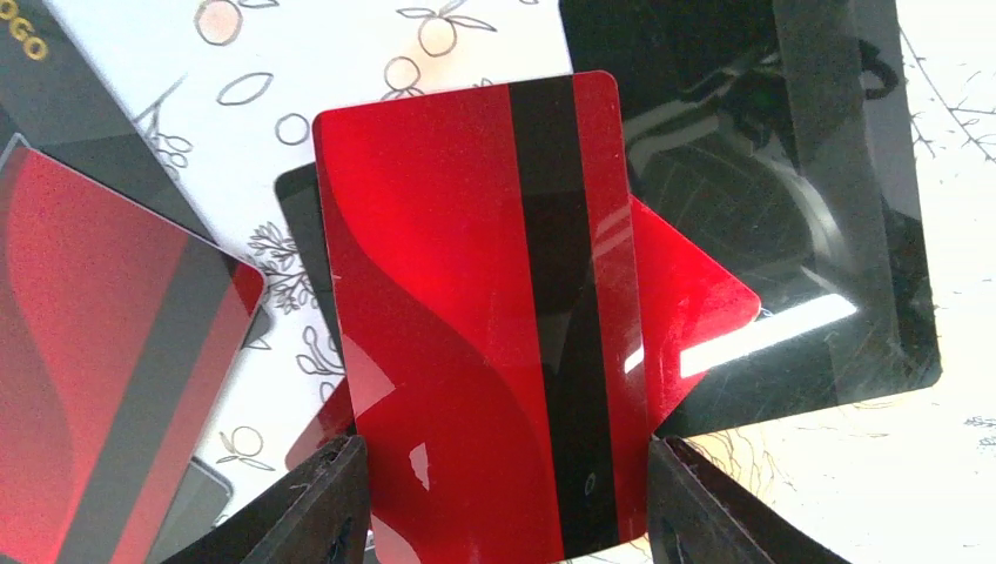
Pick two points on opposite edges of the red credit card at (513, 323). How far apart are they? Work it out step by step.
Physical span ≈ 5.3 cm
Edge pixels: (344, 343), (638, 309)
Span in pixels = √((638 − 344)² + (343 − 309)²) = 296 px
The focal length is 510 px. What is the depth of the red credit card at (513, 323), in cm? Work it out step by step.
Depth = focal length × physical span / span in pixels = 510 × 5.3 / 296 = 9.1 cm
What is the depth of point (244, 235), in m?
0.098
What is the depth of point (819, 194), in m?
0.090
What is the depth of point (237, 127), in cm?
9.4
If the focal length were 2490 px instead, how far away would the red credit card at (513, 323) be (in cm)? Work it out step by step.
Depth = focal length × physical span / span in pixels = 2490 × 5.3 / 296 = 44.6 cm
